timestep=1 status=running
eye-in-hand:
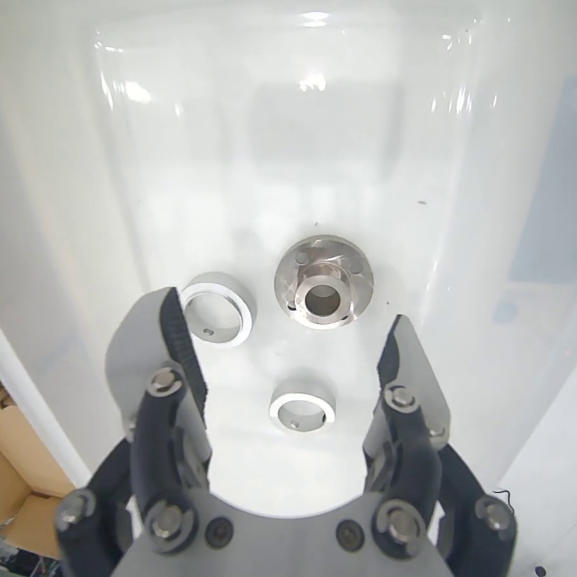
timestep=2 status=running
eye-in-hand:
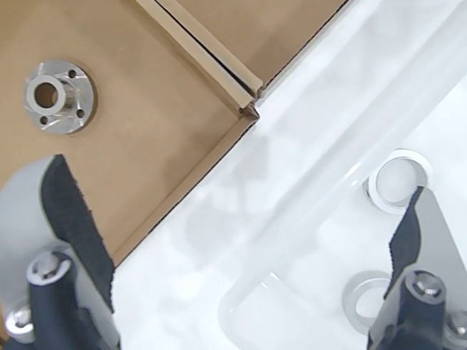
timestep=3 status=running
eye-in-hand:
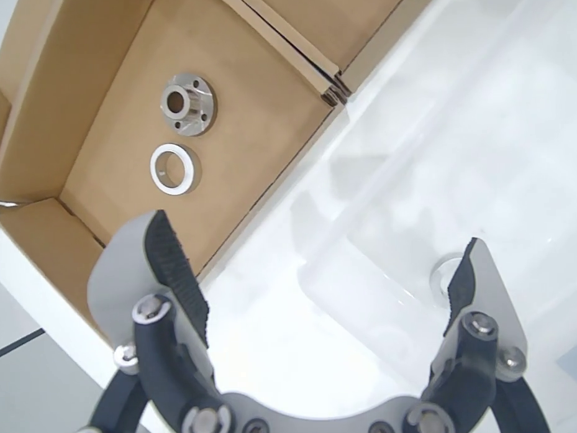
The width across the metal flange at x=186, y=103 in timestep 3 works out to 0.05 meters.
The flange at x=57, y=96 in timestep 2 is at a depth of 0.25 meters.
